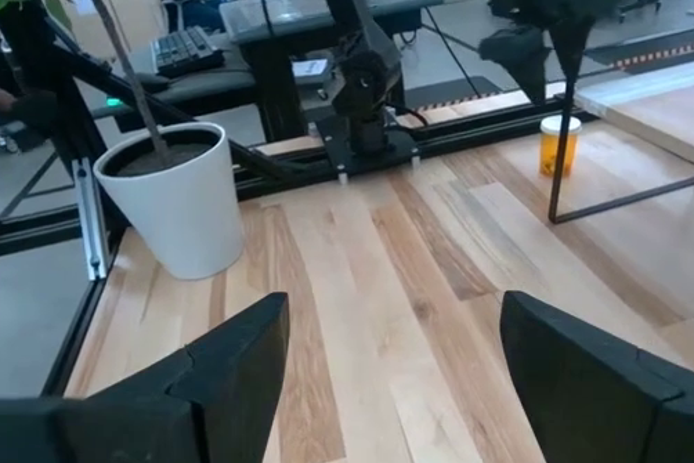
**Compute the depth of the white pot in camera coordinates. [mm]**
Roughly 434 millimetres.

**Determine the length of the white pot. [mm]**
I'd put the white pot at 175 millimetres.

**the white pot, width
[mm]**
Best guess: 122 millimetres.

